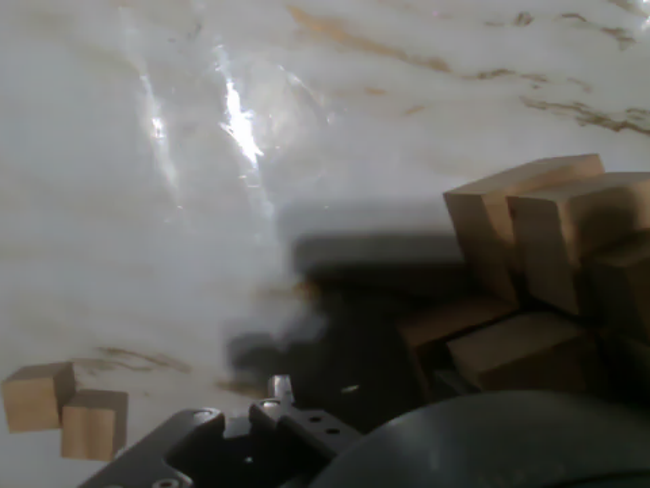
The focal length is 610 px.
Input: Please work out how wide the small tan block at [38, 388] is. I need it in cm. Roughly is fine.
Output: around 4 centimeters
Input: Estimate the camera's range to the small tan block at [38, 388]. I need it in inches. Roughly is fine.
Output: around 13 inches
